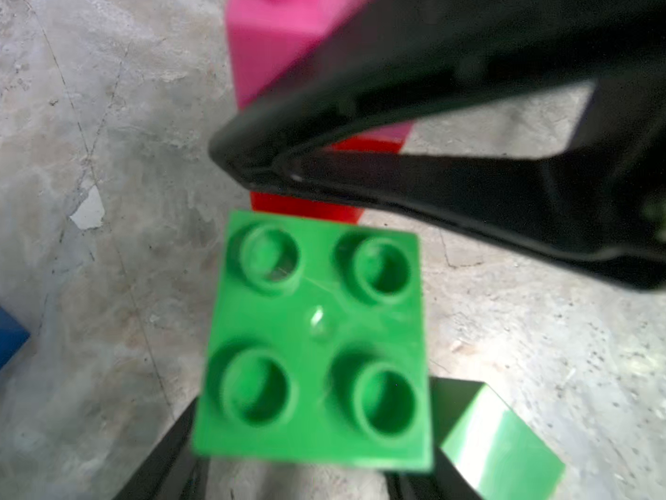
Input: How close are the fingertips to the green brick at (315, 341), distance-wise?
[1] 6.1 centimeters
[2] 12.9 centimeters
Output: 1
